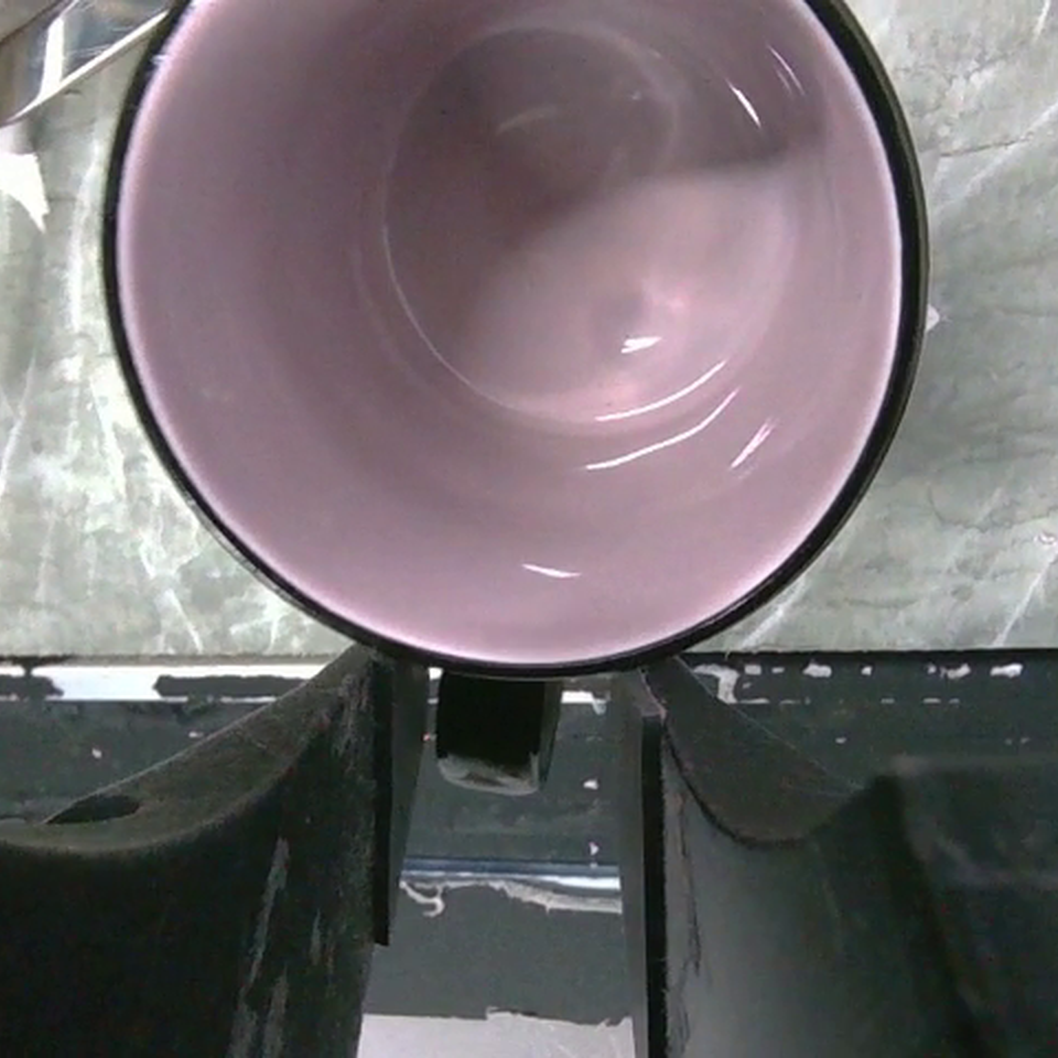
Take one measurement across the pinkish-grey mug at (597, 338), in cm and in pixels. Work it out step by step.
Physical size ≈ 8.1 cm
Edge pixels: (117, 338), (920, 338)
Size in pixels = 920 - 117 = 803 px
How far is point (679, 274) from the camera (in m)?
0.14
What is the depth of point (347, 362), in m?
0.13
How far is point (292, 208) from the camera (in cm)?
11.7
